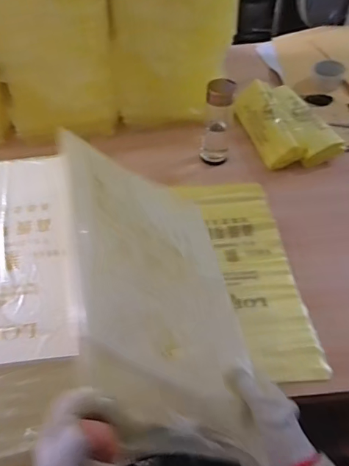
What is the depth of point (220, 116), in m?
0.945
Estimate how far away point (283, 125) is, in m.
1.024
